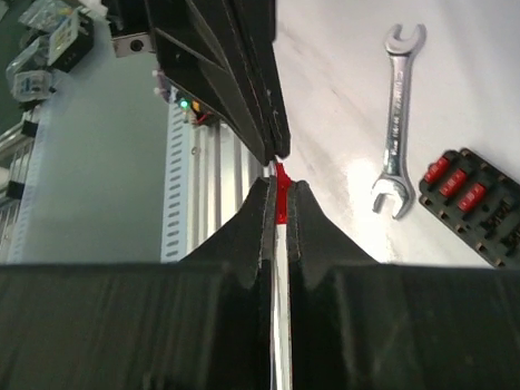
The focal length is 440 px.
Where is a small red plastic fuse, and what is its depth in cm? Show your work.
Location: (439, 166)
Edge pixels: (425, 181), (447, 159)
Span in pixels = sqrt((447 - 425)**2 + (181 - 159)**2) = 31 px
True span ~ 2.1 cm
Depth = focal length * true span / span in pixels = 440 * 2.1 / 31 = 29.8 cm
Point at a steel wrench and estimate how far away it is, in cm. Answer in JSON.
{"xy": [392, 183], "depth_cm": 34.5}
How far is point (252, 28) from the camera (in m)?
0.155
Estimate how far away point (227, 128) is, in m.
0.495
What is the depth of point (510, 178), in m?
0.289
